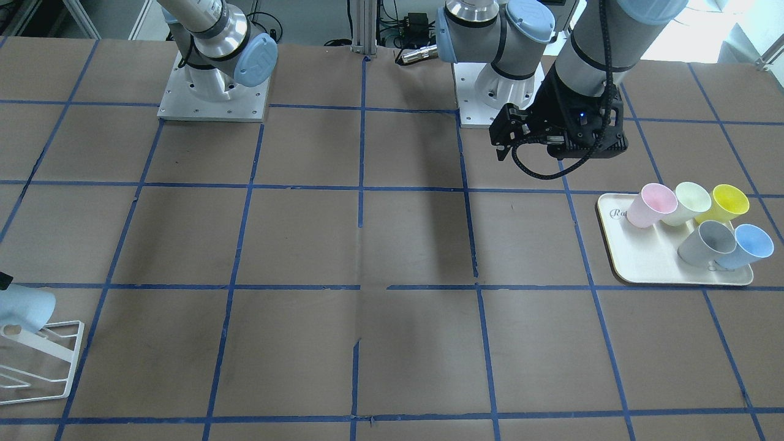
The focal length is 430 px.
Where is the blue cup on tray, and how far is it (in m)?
(753, 244), 0.883 m
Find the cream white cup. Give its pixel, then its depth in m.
(693, 199), 0.935 m
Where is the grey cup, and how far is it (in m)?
(712, 240), 0.886 m
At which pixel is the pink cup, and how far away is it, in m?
(655, 201), 0.934 m
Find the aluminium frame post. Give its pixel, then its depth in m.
(364, 12), 1.090 m
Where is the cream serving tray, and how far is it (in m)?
(648, 255), 0.915 m
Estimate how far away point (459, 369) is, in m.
0.783
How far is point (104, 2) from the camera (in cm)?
255.4
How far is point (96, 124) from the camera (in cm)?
103.2
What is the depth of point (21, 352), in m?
0.749
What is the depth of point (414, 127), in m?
1.072
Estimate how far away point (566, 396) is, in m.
0.768
